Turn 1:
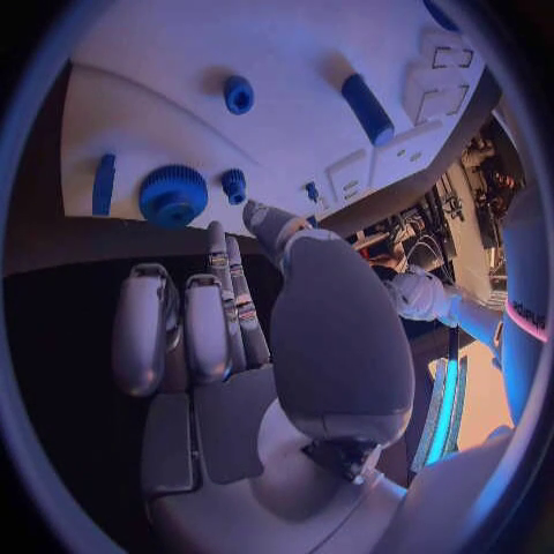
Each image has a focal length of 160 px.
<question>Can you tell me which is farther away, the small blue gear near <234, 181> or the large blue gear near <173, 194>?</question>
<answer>small blue gear</answer>
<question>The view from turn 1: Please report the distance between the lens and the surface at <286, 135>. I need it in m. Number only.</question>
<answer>0.106</answer>
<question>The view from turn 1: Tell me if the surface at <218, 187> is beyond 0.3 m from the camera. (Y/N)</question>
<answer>N</answer>
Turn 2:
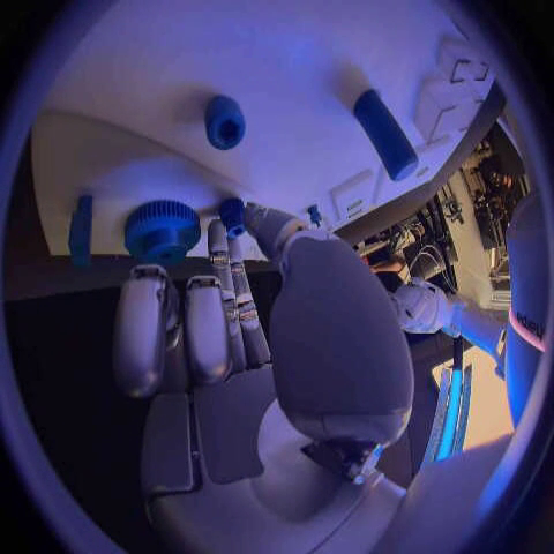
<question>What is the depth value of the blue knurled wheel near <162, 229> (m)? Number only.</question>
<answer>0.090</answer>
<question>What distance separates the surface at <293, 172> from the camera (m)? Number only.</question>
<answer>0.111</answer>
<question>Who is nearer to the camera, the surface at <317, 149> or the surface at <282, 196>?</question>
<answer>surface at <317, 149></answer>
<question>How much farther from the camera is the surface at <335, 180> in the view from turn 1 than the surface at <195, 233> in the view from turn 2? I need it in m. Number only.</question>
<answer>0.065</answer>
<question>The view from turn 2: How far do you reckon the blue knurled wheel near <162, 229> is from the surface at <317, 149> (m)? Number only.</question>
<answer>0.119</answer>
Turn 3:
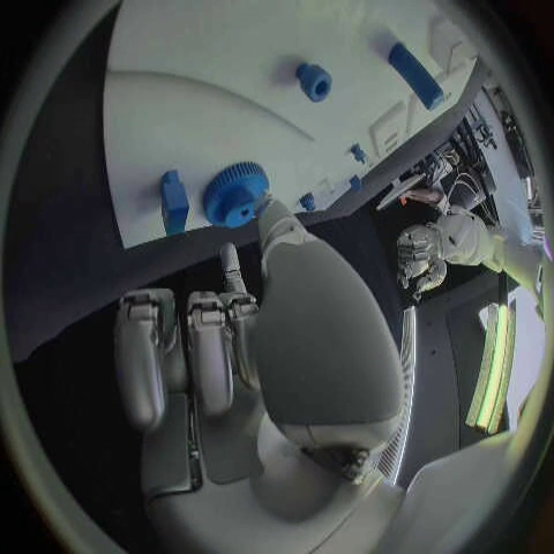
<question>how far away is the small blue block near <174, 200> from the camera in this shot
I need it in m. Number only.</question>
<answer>0.073</answer>
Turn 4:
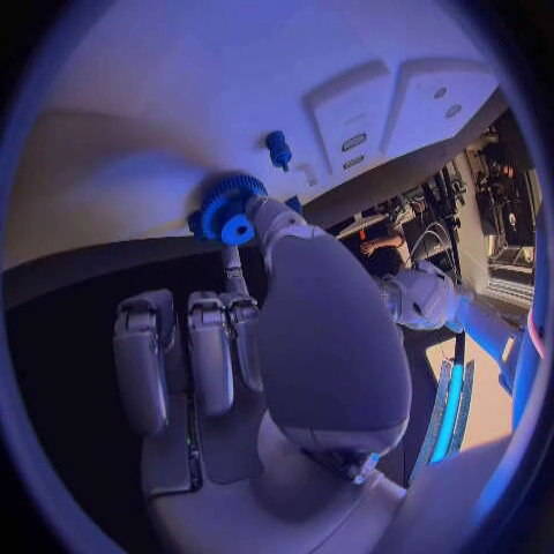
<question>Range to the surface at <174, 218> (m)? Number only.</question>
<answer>0.124</answer>
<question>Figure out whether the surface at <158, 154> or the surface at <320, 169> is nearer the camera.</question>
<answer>surface at <158, 154></answer>
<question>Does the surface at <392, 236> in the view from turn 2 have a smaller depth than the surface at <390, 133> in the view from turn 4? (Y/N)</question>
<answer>N</answer>
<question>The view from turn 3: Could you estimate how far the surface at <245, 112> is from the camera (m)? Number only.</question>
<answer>0.070</answer>
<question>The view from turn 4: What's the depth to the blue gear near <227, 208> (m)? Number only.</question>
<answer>0.113</answer>
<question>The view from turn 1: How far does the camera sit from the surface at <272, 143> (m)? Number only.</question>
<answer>0.110</answer>
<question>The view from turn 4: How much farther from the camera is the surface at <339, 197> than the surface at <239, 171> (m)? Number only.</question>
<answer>0.172</answer>
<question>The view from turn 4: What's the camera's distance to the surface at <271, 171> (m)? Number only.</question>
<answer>0.125</answer>
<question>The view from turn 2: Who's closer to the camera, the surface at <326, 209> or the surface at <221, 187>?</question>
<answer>surface at <221, 187></answer>
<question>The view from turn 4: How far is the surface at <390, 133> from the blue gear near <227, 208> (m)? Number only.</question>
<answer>0.159</answer>
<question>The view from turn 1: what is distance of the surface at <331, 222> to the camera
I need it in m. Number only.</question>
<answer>0.386</answer>
